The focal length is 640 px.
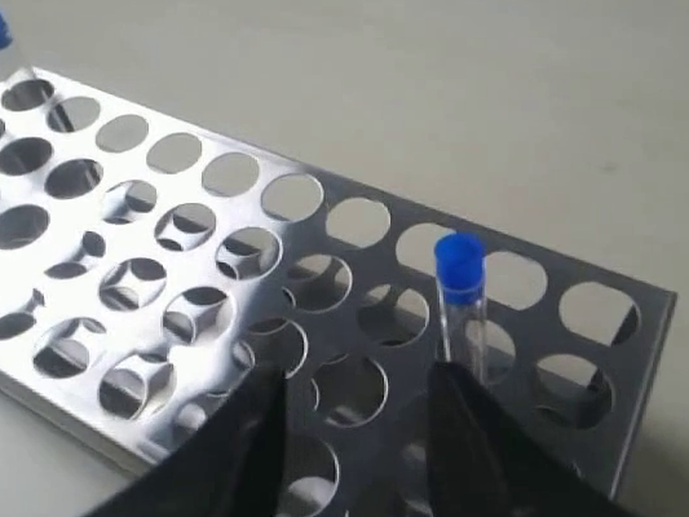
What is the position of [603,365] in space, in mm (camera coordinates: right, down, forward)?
(68, 28, 169)

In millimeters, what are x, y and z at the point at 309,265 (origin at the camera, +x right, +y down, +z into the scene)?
(-11, 2, 201)

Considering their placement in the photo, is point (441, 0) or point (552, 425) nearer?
point (552, 425)

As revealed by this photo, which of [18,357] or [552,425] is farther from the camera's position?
[18,357]

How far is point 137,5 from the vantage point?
46.3 centimetres

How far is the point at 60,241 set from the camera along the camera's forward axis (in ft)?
0.702

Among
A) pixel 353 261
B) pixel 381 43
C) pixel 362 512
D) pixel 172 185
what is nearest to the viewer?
pixel 362 512

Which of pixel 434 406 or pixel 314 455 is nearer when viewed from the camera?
pixel 434 406

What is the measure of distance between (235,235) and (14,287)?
0.226 ft

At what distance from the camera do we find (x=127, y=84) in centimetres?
40.7

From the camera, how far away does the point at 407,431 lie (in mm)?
162

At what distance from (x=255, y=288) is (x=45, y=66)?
320 millimetres

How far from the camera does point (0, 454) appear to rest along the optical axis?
0.263 metres

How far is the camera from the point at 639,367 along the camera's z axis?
167mm

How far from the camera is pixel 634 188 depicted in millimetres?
319

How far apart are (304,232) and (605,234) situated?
0.169m

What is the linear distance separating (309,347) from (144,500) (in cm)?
10.6

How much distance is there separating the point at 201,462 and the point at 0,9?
1.653 ft

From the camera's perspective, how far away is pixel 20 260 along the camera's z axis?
0.688ft

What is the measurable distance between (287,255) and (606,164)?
0.209 m

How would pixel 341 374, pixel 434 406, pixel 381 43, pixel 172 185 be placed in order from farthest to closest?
pixel 381 43 → pixel 172 185 → pixel 341 374 → pixel 434 406

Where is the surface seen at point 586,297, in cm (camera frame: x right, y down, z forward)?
(10.7, 1.7, 28.2)

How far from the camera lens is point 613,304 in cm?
27.9
